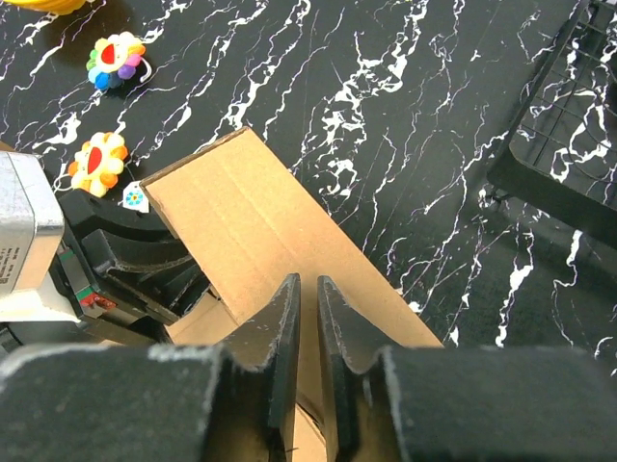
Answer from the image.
Input: From this vantage point, how far off is point 54,164?
Output: 397 mm
Input: distance camera point 466,168
Output: 370 mm
Input: Can you estimate how far point 226,167 is from point 303,143?
Output: 222 mm
Input: How far away from the viewer does point 74,214 sit?
Output: 181 mm
Input: depth from camera for point 303,143
Output: 388 mm
Input: Which is at a greater distance from the camera, point 90,181 or point 30,315?
Output: point 90,181
Input: Depth to point 226,167, please.
Output: 176 mm
Input: What is the true 3D distance from point 466,168 to point 30,315?
Output: 357 mm
